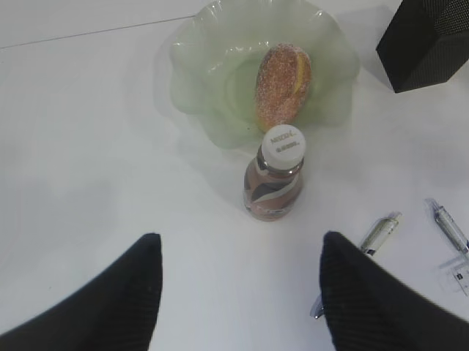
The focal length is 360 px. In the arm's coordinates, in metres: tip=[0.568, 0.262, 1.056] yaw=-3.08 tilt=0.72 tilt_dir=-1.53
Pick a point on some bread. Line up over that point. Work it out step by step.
Bread: at (283, 76)
Going straight down, the gripper lands at: (234, 284)
Gap right in the image ≈ 0.052 m
Gap up in the image ≈ 0.216 m
Image right, in the arm's axes = (cos(yaw), sin(yaw)) = (cos(-3.08), sin(-3.08)) = (-0.998, -0.062)
Image up, in the arm's axes = (-sin(yaw), cos(yaw)) = (0.062, -0.998)
Move = gap right × image right + gap up × image up = 0.052 × (-0.998, -0.062) + 0.216 × (0.062, -0.998) = (-0.039, -0.219) m
Goal = tip + move = (0.568, 0.262) + (-0.039, -0.219) = (0.529, 0.043) m
Length of the move = √((-0.039)² + (-0.219)²) = 0.222 m
Lined up already (within 0.02 m)? 0.222 ≥ 0.02, so no
